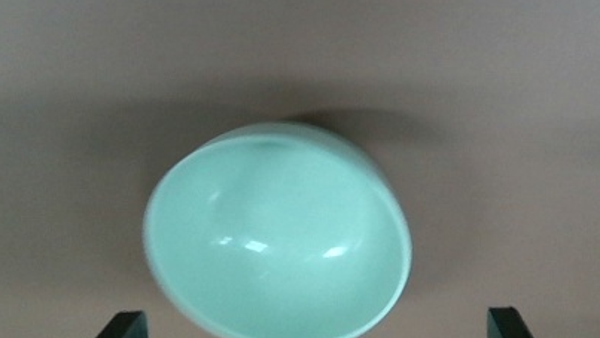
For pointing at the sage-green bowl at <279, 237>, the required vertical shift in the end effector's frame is down.
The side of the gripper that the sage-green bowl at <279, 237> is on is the left.
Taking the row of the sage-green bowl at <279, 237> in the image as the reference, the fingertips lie below it.
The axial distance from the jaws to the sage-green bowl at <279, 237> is 6.9 inches.
